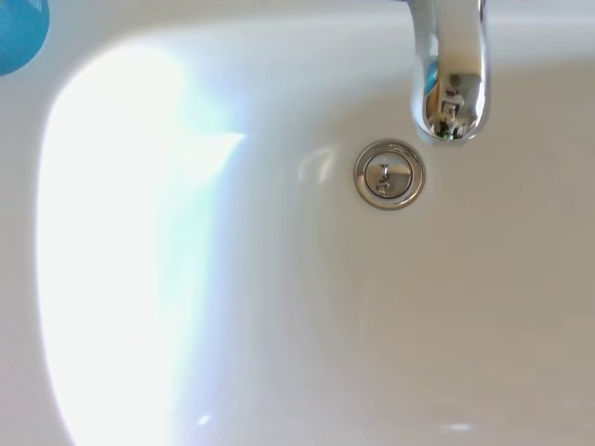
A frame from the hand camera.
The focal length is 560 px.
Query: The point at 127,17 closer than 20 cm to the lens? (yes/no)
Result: no
